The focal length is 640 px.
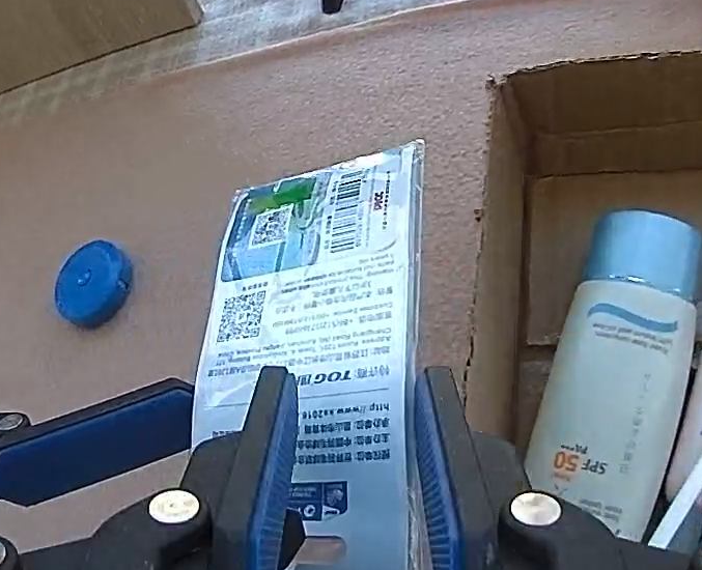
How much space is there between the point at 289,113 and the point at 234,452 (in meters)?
0.28

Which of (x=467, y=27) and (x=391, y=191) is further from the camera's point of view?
(x=467, y=27)

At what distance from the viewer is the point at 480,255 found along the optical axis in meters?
0.19

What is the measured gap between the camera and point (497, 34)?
1.049ft

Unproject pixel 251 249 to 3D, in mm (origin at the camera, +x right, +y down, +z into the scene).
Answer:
(-25, -9, 161)

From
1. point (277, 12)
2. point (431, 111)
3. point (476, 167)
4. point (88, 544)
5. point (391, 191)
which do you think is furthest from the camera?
point (277, 12)

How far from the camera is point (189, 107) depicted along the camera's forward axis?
15.18 inches

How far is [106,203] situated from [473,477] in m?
0.34

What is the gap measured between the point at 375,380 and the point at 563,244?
0.15 m

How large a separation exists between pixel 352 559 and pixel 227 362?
5.5 cm

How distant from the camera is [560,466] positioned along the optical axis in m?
0.19

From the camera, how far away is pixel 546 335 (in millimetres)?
234

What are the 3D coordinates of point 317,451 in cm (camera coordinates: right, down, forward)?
(-0.7, 3.5, 13.0)

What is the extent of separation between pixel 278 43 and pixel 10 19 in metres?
0.25

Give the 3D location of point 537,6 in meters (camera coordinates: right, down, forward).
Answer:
(0.104, -0.152, 0.318)

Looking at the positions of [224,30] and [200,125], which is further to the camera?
[224,30]

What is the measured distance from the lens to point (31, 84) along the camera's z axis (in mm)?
492

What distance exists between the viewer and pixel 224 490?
0.09m

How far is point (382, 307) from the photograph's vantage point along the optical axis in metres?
0.14

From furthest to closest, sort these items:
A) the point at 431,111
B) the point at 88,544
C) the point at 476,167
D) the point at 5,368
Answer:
the point at 5,368 > the point at 431,111 > the point at 476,167 > the point at 88,544

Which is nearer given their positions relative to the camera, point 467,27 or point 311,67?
point 467,27

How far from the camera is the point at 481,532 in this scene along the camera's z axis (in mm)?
79

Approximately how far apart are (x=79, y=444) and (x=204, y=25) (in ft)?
1.22
